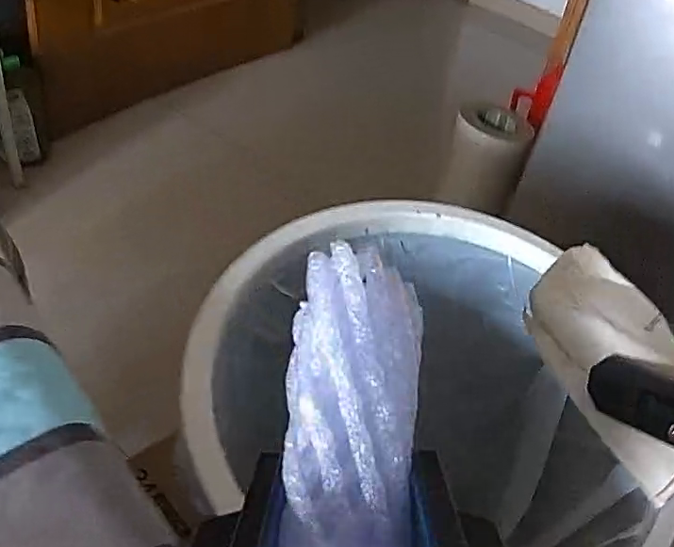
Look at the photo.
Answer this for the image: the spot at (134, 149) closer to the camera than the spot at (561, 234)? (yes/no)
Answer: no
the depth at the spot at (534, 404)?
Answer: about 34.4 cm
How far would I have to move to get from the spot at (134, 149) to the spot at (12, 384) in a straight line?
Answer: about 106.5 cm
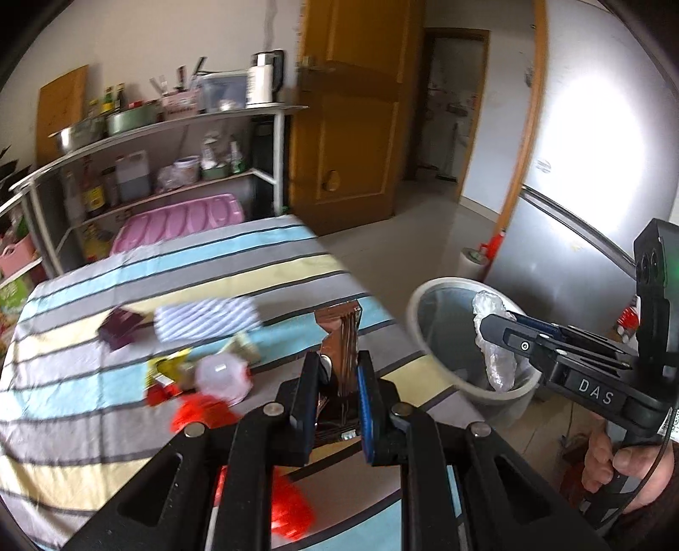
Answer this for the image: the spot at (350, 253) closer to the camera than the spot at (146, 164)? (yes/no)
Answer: no
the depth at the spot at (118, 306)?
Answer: about 25.6 cm
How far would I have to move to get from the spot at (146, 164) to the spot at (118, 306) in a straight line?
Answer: about 94.8 cm
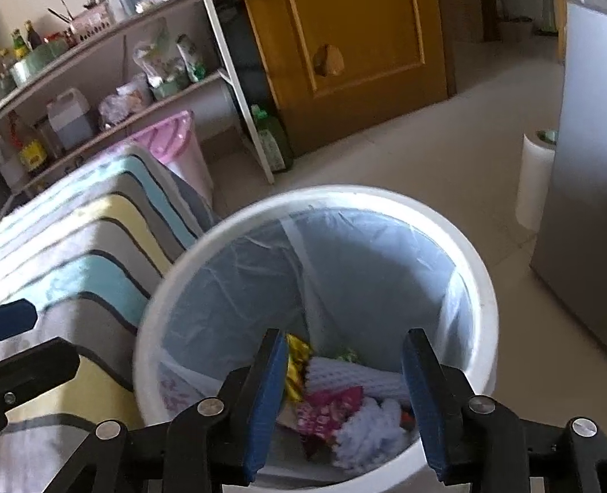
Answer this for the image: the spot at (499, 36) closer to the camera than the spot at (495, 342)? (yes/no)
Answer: no
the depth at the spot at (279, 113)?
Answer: about 120.6 cm
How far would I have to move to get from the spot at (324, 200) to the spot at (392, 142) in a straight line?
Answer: about 104.9 cm
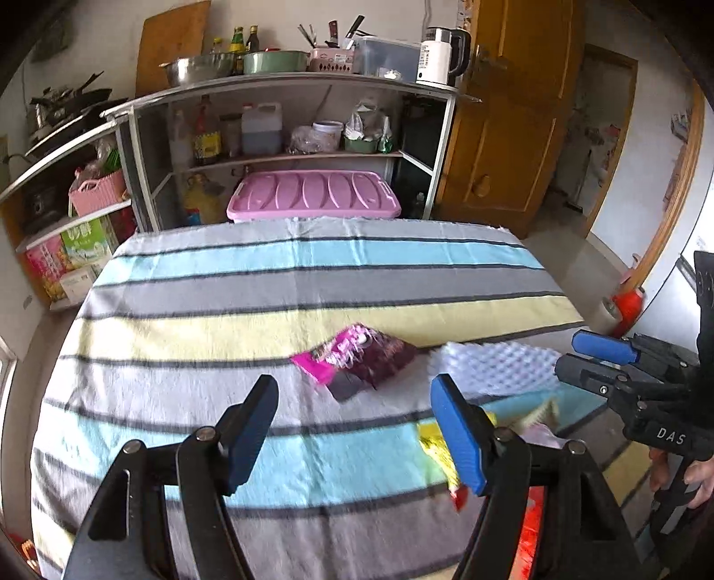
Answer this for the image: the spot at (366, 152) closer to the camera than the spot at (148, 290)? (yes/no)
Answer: no
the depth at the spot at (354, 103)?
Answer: about 96.3 cm
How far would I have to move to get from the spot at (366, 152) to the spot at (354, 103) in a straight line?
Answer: about 26.4 cm
